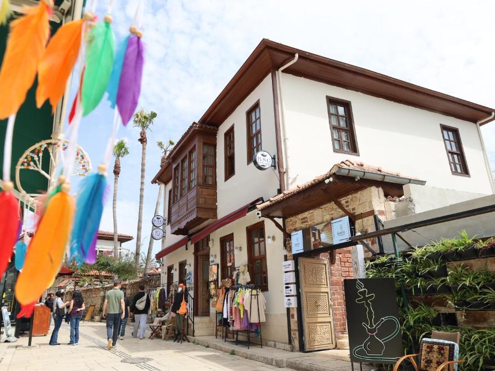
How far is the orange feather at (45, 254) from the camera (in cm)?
108.5
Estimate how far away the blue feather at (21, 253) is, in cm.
194.7
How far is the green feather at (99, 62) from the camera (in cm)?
125.4
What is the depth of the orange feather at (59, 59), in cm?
119.3
